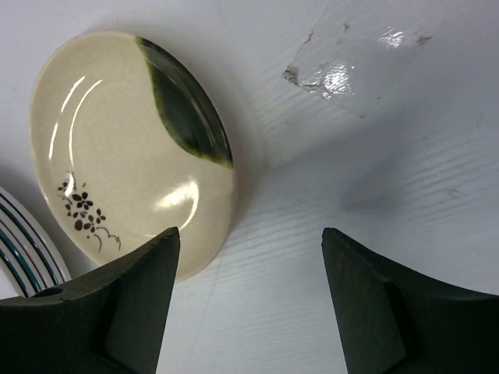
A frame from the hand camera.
**Question:** Say whether the arm needs to shift left or right to align with the flowered plate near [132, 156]. Format: JSON
**Answer:** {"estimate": "left"}

**Question:** How far should I advance the hand so its fingertips are level with the flowered plate? Give it in mm. Format: JSON
**Answer:** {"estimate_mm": 64}

